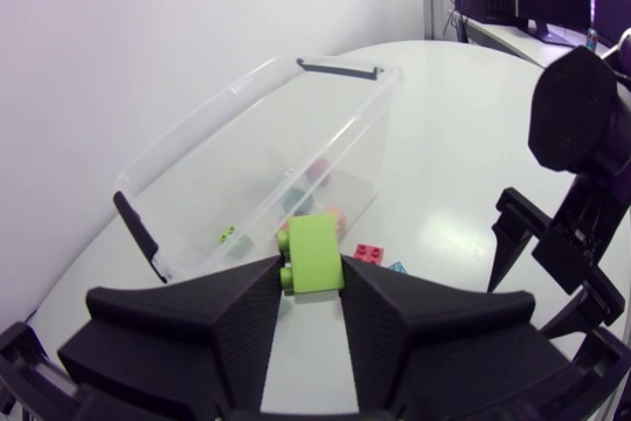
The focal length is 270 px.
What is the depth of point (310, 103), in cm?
36.2
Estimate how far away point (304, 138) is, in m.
0.417
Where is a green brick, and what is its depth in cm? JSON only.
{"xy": [312, 275], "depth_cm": 9.5}
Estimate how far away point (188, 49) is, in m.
0.456
